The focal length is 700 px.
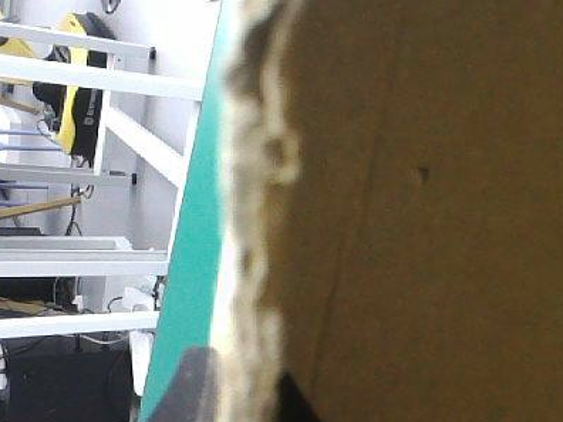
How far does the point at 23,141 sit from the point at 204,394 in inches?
146.56

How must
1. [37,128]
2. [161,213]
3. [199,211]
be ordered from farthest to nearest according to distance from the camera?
1. [37,128]
2. [161,213]
3. [199,211]

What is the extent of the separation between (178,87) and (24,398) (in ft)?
3.612

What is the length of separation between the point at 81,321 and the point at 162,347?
1.465m

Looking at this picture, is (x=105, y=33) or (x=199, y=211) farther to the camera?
(x=105, y=33)

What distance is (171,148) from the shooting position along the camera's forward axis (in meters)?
2.415

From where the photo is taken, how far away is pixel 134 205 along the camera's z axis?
278.3 cm

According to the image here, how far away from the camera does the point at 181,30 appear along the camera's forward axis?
2.474 meters

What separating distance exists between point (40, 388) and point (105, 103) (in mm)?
1164

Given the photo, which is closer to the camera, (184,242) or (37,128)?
(184,242)

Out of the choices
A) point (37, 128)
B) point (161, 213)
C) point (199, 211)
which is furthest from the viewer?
point (37, 128)

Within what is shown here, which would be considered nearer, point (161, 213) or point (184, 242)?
point (184, 242)

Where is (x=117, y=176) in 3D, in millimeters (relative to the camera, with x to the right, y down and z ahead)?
(-673, -140, 2842)

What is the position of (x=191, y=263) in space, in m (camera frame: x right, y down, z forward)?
(-0.078, 0.045, 0.601)

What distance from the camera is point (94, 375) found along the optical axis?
227.0 cm

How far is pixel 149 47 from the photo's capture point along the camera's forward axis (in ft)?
8.759

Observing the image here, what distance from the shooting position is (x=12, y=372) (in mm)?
2146

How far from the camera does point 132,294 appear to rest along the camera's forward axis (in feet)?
7.977

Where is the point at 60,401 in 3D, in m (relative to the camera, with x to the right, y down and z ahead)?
(-0.715, 0.618, 2.237)

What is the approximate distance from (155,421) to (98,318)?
2.050 meters

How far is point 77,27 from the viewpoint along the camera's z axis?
3.113 metres

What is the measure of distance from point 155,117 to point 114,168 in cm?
47.6

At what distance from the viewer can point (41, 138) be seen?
11.486 ft
